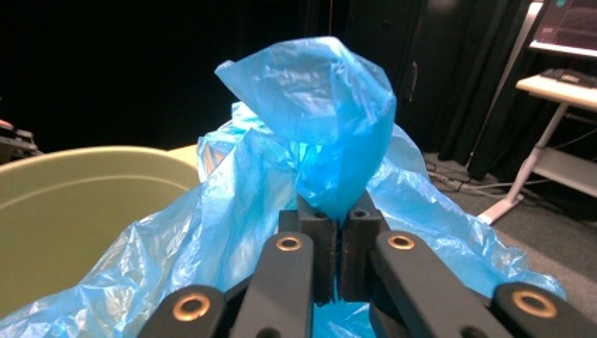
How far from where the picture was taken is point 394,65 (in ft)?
5.044

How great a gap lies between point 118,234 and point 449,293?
35.1 cm

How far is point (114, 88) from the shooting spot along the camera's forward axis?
3.972 feet

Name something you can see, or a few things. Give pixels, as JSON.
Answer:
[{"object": "blue bag", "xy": [317, 141]}]

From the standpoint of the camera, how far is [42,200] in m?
0.282

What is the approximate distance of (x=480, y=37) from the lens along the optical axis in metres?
1.778

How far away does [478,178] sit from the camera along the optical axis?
2.007 meters

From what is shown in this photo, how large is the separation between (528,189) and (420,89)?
3.090 feet

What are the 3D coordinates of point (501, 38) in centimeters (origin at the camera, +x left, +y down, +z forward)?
(-116.1, -74.0, 172.8)

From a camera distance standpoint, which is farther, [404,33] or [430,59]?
[430,59]

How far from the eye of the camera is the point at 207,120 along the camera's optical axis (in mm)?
1547

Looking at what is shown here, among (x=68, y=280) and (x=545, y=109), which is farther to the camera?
(x=545, y=109)

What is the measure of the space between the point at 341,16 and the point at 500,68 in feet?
3.370

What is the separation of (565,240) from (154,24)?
219.0 cm

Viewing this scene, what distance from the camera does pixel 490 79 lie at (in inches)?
71.51

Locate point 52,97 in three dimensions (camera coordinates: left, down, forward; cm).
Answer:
(88.4, -25.6, 109.5)

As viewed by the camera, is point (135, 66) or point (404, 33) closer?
point (135, 66)

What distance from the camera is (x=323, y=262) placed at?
0.266 ft
